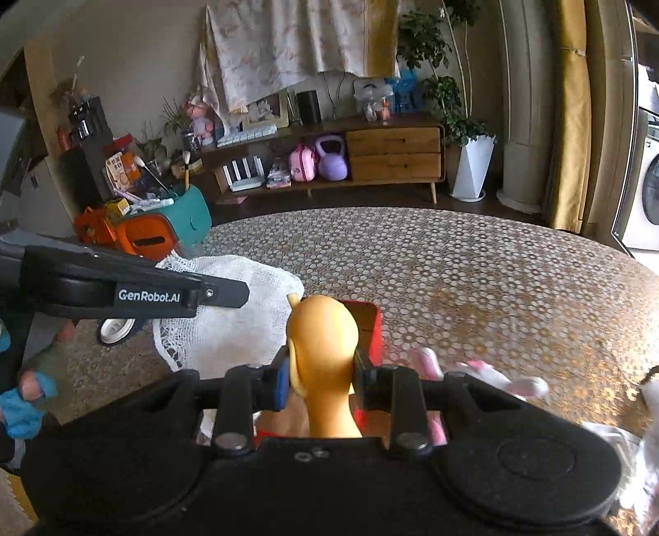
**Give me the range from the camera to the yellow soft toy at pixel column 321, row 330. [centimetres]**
Approximately 13.3 centimetres.

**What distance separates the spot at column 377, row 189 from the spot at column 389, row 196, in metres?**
Approximately 0.128 metres.

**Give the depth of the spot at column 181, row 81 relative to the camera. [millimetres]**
Approximately 1641 millimetres.

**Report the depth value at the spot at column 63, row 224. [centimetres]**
Approximately 231.7 centimetres.

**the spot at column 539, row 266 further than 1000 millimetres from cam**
No.

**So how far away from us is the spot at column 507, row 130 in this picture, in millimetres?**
Approximately 1309 millimetres.

